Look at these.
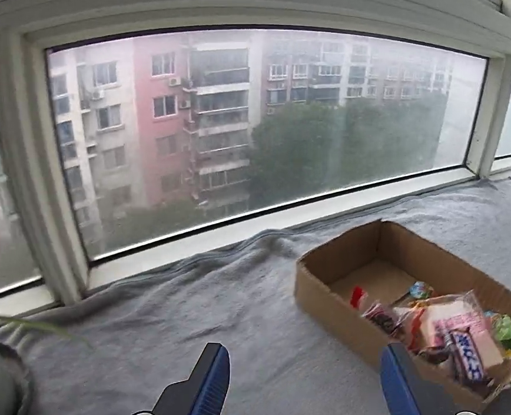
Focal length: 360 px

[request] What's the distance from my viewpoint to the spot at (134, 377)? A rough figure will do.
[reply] 13 inches
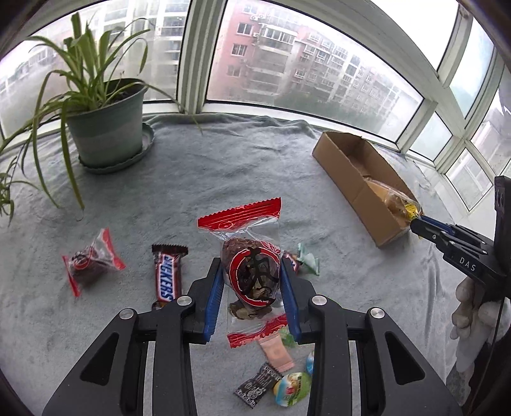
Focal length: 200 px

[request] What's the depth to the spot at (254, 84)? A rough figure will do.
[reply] 16 inches
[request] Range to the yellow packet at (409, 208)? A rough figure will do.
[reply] 10 inches
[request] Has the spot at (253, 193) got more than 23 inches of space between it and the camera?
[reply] no
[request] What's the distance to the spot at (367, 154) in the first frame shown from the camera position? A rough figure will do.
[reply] 24 inches
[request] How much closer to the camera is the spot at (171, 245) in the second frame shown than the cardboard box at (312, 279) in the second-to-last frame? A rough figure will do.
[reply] 7 inches
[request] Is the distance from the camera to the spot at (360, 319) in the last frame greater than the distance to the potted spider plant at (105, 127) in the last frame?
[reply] no
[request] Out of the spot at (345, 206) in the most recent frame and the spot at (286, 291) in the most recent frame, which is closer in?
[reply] the spot at (286, 291) in the most recent frame
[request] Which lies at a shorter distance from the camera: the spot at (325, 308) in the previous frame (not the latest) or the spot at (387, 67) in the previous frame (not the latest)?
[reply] the spot at (325, 308) in the previous frame (not the latest)
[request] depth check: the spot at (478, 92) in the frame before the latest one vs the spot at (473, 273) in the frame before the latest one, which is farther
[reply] the spot at (478, 92) in the frame before the latest one
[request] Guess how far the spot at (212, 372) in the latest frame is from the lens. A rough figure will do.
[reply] 6 inches
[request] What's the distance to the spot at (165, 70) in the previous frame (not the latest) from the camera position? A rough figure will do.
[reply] 16 inches
